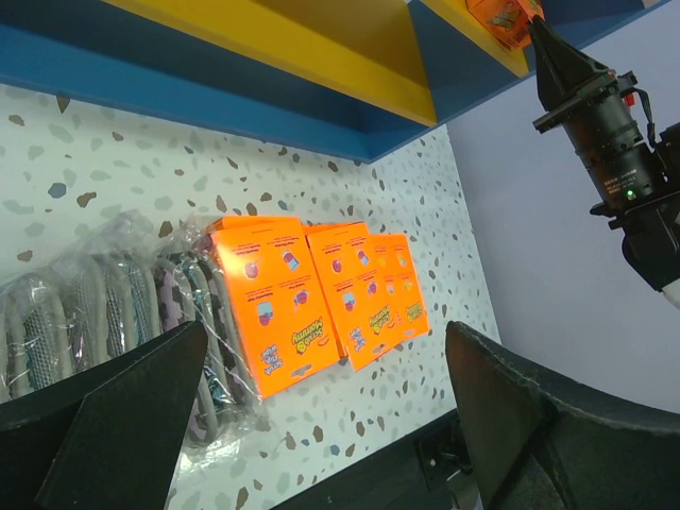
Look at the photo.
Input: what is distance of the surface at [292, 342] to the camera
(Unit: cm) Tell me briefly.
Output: About 38.6 cm from the camera.
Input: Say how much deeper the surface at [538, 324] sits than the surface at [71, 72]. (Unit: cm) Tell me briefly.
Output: Approximately 46.6 cm.
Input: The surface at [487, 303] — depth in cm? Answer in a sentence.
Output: That's 86.7 cm.
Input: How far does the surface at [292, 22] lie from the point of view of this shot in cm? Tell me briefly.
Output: Depth: 41.2 cm.
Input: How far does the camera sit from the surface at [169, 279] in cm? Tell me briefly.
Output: Close to 31.0 cm.
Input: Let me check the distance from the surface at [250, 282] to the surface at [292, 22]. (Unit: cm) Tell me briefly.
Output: 26.3 cm
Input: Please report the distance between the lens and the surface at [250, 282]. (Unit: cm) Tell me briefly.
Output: Maybe 36.8 cm.
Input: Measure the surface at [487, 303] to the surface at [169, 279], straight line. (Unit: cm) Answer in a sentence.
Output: The distance is about 70.6 cm.
